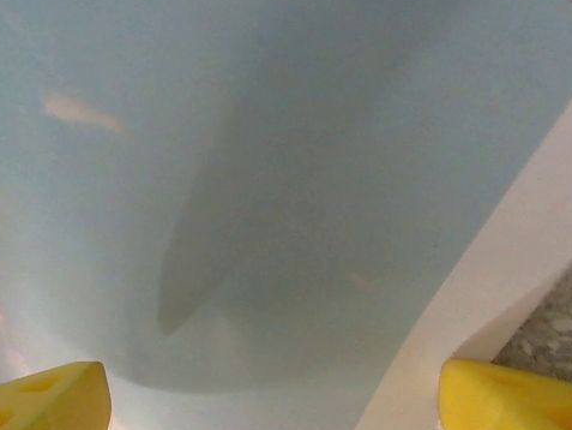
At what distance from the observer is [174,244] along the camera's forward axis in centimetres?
11.4

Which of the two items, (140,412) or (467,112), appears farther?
(140,412)

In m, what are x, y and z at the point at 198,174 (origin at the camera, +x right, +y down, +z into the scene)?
(-0.020, -0.009, 0.106)

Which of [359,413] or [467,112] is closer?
[467,112]

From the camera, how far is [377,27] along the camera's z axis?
0.277 feet

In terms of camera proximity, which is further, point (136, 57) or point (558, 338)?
point (136, 57)

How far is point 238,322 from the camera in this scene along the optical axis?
4.39 inches

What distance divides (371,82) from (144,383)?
0.325ft

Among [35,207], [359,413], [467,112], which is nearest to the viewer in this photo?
[467,112]

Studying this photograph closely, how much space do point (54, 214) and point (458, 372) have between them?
10.8 centimetres

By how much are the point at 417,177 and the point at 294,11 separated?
0.040 meters

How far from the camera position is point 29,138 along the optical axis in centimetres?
12.5

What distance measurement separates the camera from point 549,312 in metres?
0.084

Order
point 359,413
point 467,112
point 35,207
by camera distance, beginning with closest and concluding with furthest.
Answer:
point 467,112, point 359,413, point 35,207

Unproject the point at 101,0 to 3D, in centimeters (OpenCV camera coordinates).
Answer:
(-4.3, -5.0, 10.6)

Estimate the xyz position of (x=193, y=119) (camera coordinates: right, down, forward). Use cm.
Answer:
(-2.1, -2.1, 10.4)

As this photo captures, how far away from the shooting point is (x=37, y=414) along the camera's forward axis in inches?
2.72

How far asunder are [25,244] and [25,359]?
1.60 inches

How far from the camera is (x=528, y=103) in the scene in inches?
3.07

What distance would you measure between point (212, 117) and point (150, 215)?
31 millimetres

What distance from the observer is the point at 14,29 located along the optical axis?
0.387 ft

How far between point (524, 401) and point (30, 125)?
0.129 metres

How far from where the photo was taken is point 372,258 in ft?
0.311
